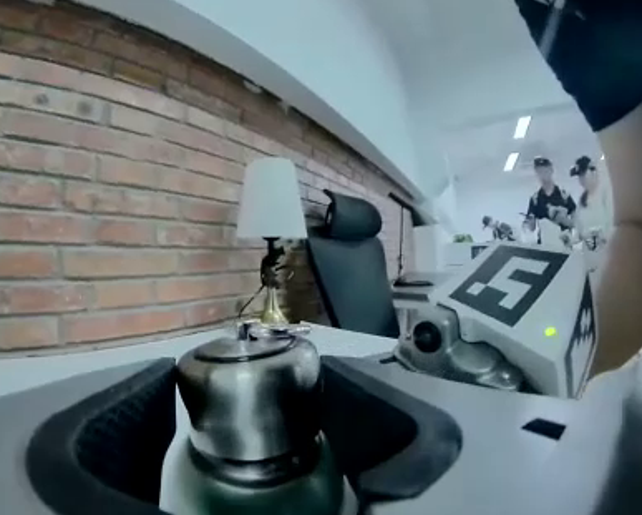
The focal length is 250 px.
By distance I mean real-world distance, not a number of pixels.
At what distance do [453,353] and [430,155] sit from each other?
273.3 cm

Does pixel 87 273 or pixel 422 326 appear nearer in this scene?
pixel 422 326

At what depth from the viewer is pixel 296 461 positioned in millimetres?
80

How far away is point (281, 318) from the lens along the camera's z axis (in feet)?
1.811

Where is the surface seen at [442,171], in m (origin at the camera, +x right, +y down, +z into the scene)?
(1.229, -0.816, 2.411)

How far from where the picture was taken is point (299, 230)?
1.765 ft

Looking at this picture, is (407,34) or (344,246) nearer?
(344,246)

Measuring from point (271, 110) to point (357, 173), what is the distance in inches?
27.08

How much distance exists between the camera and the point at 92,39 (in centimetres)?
25.9

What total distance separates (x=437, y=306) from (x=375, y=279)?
89.6 cm

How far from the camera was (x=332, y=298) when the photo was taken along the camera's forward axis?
30.14 inches

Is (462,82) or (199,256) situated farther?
(462,82)

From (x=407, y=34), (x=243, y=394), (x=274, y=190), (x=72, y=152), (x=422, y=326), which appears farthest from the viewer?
(x=407, y=34)

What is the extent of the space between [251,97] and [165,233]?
52.1cm

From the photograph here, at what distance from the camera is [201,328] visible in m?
0.522

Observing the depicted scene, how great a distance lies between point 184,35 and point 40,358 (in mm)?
730

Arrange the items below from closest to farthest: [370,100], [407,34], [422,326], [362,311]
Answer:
[422,326] → [362,311] → [370,100] → [407,34]

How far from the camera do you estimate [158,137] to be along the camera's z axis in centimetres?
42.3

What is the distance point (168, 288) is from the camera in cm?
45.2

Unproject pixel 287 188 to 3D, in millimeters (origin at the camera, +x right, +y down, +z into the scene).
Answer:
(-69, -150, 529)

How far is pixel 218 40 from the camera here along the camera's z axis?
43.5cm

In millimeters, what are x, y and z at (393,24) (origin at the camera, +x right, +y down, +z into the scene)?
(882, -2267, 1966)

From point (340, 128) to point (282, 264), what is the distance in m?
0.701
